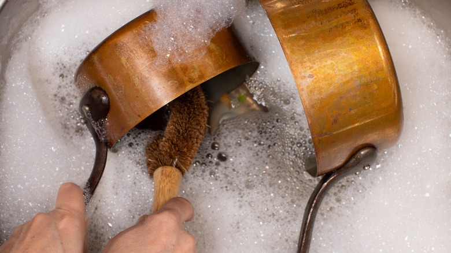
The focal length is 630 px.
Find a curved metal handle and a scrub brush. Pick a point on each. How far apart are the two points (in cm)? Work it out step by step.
Curved metal handle: pixel (95, 126), depth: about 52.2 cm
Scrub brush: pixel (177, 145), depth: about 55.2 cm
Gap in the image plane: about 6.7 cm
Depth gap = 55.2 - 52.2 = 3.0 cm
Distance = sqrt(gap in the image plane^2 + depth gap^2) = sqrt(6.7^2 + 3.0^2) = 7.3 cm
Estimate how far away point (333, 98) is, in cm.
47.8
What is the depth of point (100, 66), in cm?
49.9
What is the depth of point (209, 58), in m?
0.495
